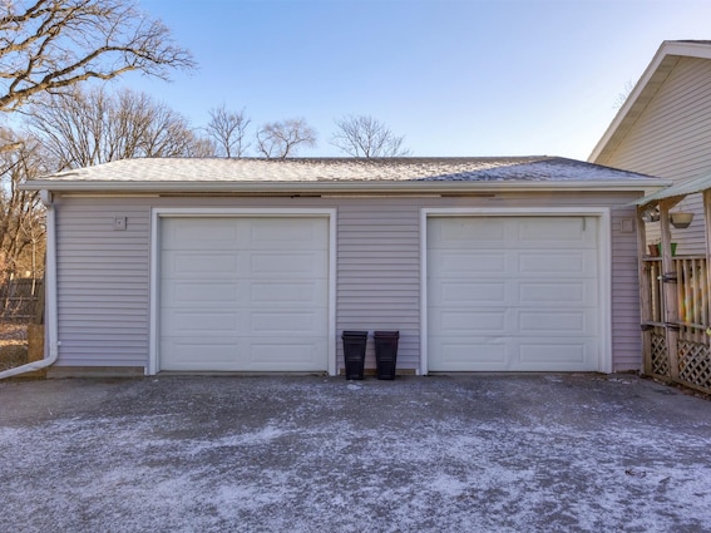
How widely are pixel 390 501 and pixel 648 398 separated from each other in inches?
144

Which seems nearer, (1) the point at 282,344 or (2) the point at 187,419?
(2) the point at 187,419

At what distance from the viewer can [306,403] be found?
15.1 ft

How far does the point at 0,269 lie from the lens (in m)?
11.5

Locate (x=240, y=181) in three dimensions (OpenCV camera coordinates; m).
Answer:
(-1.50, -1.11, 5.65)

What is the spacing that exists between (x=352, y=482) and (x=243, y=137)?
2332cm

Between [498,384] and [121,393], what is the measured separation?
4452 millimetres

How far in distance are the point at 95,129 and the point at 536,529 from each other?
76.7ft

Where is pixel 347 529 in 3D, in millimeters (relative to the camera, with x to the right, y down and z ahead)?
(-41, 1406, 2332)

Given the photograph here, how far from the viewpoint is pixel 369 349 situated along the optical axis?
224 inches

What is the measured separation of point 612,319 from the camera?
576cm

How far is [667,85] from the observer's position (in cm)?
844

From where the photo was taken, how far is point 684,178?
8.00 meters

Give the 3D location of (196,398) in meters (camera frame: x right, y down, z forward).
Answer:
(-1.75, 1.45, 4.78)

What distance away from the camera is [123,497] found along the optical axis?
2.68 meters

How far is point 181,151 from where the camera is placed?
2146cm

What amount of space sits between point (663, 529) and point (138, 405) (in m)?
4.48

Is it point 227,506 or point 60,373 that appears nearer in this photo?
point 227,506

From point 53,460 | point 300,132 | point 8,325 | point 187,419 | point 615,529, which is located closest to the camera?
point 615,529

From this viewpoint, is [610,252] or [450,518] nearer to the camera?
[450,518]

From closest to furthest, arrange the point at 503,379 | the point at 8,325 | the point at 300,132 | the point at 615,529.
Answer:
the point at 615,529 < the point at 503,379 < the point at 8,325 < the point at 300,132

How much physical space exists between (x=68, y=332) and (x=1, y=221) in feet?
56.8

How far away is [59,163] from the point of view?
19.6 m
